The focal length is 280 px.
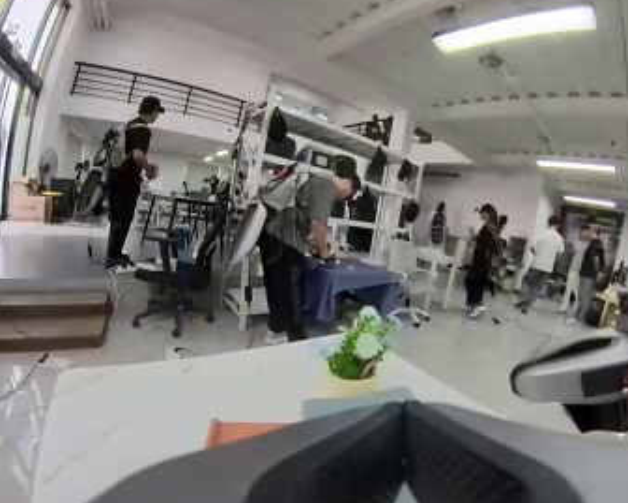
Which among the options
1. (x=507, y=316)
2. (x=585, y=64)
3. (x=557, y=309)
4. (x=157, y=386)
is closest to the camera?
(x=157, y=386)

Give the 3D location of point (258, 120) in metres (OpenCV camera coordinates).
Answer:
(-0.550, -1.214, 2.598)

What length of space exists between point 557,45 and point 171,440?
324.6 cm

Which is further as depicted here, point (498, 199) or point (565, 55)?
point (498, 199)

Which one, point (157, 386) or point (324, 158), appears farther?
point (324, 158)

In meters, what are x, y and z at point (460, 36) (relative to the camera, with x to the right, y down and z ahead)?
(0.981, -1.650, 1.633)

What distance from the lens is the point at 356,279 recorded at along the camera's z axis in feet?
6.84

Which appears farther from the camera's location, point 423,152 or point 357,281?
point 423,152

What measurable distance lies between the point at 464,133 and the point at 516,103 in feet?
5.34

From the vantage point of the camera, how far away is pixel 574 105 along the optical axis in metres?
2.06

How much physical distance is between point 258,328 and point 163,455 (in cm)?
216.3

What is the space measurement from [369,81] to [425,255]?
2.30 meters

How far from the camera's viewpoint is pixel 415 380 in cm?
54.6

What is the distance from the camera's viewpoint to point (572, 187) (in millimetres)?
4225

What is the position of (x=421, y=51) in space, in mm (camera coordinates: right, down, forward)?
(995, -2128, 2469)

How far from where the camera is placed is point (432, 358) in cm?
216.9

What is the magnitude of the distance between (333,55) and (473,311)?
3.66 m

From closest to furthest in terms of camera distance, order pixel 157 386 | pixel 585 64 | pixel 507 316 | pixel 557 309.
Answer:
pixel 157 386 → pixel 585 64 → pixel 507 316 → pixel 557 309

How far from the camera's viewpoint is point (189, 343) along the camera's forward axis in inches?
80.65

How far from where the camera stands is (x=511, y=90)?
2.54 m

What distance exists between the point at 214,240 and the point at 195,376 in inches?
78.18

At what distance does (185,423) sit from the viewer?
39.1 centimetres

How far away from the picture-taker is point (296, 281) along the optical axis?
197.1 cm
